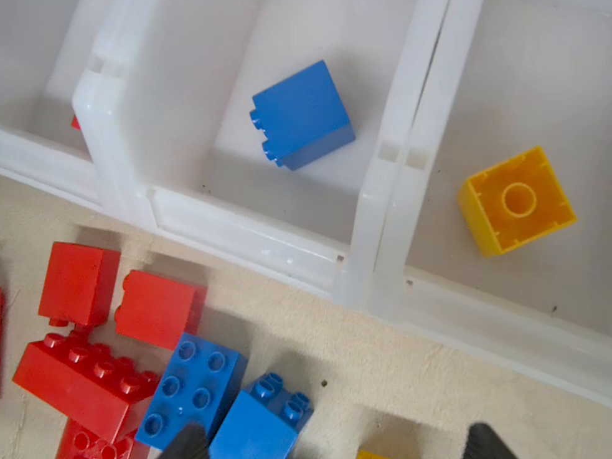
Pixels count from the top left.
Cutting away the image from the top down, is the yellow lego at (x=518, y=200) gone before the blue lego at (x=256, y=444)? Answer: yes
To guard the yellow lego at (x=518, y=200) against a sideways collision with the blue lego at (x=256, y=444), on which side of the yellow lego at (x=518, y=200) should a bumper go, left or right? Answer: left
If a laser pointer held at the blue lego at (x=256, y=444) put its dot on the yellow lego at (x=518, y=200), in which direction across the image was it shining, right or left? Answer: right
